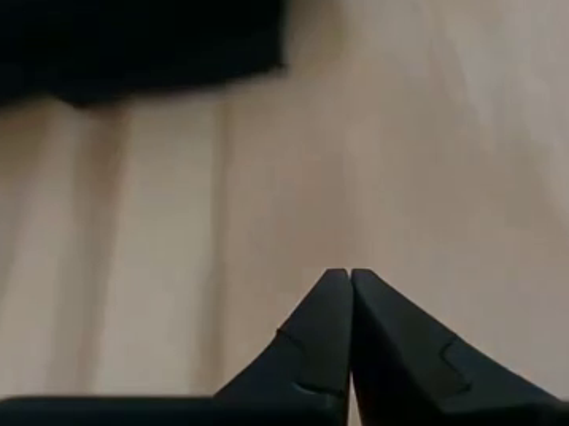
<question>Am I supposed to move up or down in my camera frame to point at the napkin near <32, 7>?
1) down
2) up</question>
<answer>2) up</answer>
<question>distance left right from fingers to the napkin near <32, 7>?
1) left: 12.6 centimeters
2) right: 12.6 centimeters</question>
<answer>1) left: 12.6 centimeters</answer>
